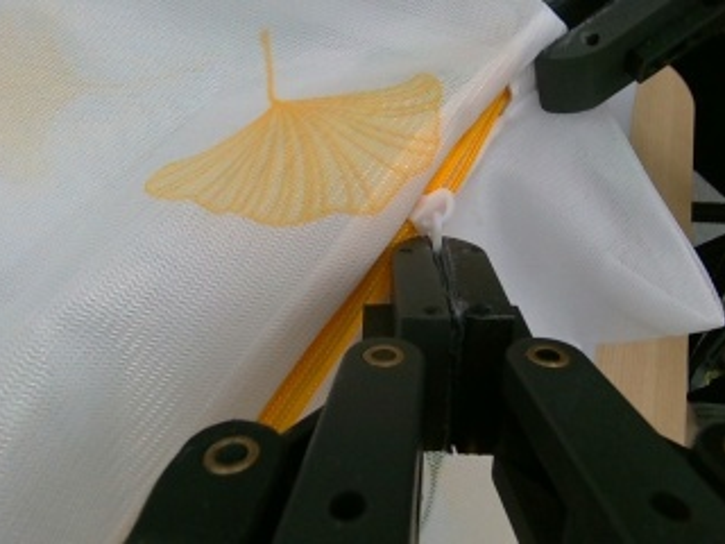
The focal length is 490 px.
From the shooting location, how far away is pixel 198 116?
141 mm

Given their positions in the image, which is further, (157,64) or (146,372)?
(157,64)

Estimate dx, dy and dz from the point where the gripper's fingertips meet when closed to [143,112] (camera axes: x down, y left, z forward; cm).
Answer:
(-5.1, 7.7, 2.8)

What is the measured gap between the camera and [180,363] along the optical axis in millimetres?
93

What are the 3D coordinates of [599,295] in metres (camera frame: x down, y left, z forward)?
(0.009, -0.087, 0.177)

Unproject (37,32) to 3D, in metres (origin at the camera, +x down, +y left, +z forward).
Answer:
(-0.067, 0.090, 0.139)

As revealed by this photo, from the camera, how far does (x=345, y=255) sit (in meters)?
0.10

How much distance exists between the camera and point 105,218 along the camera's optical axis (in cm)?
11.6

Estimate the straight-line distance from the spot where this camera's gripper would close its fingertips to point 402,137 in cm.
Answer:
4.0

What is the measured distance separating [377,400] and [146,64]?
0.13 metres

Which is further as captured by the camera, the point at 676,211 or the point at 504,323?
the point at 676,211

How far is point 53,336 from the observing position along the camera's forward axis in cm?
8.8

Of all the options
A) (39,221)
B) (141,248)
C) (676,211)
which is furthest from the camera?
(676,211)

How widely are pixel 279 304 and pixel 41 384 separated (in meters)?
0.05

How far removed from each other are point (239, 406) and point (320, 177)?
51 mm

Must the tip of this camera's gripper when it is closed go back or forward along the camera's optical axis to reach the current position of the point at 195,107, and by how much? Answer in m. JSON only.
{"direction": "forward", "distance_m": 0.032}

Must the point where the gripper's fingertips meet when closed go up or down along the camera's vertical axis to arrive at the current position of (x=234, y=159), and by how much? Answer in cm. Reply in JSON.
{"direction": "up", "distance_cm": 3.2}

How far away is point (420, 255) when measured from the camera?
10.0 centimetres

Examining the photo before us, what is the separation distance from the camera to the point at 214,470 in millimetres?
55

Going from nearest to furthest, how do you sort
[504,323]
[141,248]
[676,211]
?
[504,323]
[141,248]
[676,211]

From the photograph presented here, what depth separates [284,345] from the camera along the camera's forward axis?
0.328 ft

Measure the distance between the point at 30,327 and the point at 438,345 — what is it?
2.93 inches

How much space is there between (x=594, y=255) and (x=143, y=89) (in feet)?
0.52

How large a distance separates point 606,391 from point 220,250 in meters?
0.07

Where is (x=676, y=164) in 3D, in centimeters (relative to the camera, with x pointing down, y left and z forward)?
(-6.6, -19.2, 28.9)

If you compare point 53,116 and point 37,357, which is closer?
point 37,357

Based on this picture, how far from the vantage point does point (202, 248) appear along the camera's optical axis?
0.10 m
